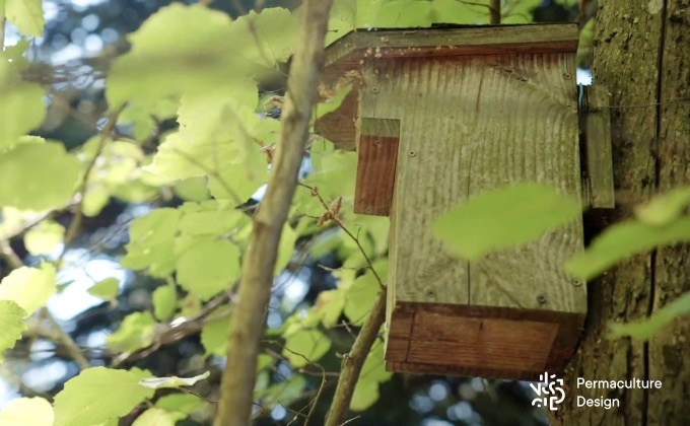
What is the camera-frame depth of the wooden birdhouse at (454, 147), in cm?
186.8
